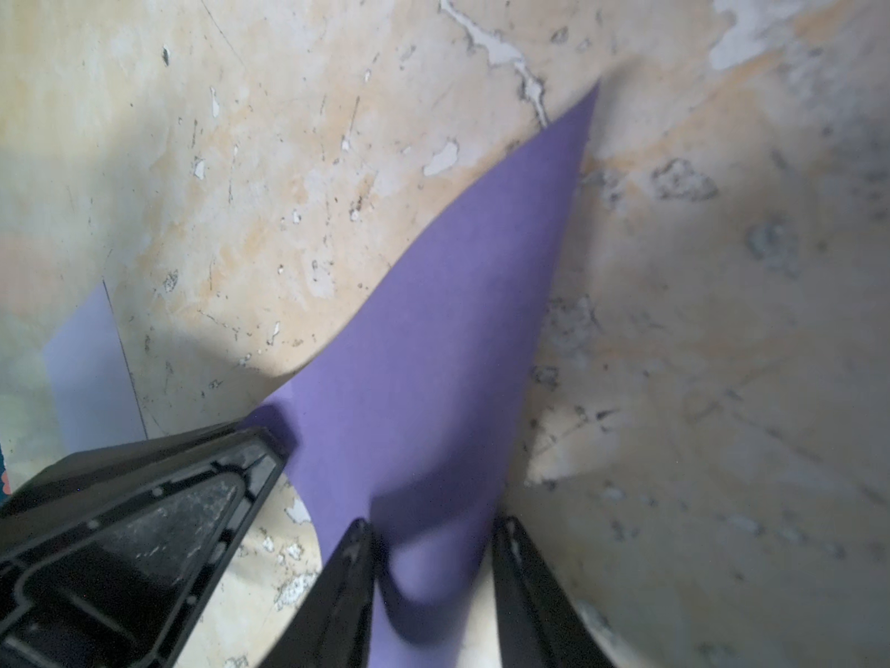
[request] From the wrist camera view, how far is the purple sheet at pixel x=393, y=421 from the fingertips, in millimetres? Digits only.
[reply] 29
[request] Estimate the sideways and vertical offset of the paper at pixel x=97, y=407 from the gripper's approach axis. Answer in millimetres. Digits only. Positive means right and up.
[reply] [-214, -65]
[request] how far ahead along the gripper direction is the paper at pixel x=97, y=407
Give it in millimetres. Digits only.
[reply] 131
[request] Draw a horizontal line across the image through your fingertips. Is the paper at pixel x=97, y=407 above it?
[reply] yes
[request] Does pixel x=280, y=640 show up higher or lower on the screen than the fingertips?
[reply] lower
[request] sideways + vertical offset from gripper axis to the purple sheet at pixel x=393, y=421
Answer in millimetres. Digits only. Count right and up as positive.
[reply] [-9, 20]
